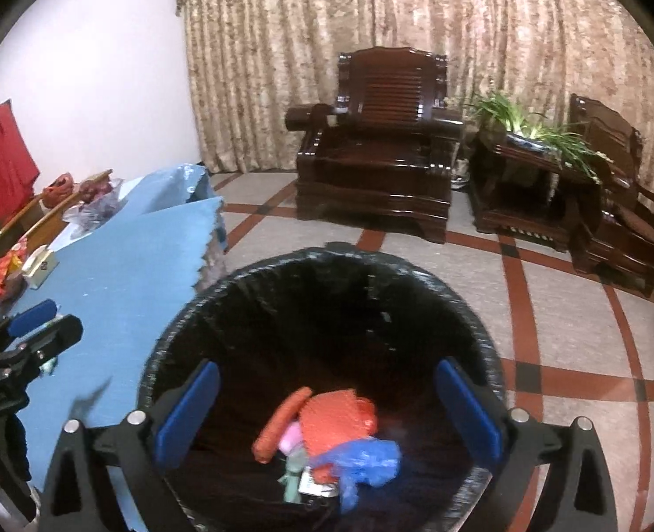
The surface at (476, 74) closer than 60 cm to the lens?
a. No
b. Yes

a. No

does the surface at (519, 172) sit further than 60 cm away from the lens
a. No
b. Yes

b. Yes

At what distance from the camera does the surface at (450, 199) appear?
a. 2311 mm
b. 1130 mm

b. 1130 mm

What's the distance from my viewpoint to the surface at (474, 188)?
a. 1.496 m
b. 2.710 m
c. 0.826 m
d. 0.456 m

a. 1.496 m

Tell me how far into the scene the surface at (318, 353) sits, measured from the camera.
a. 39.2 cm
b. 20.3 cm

a. 39.2 cm

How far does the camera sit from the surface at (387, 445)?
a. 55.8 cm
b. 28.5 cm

b. 28.5 cm

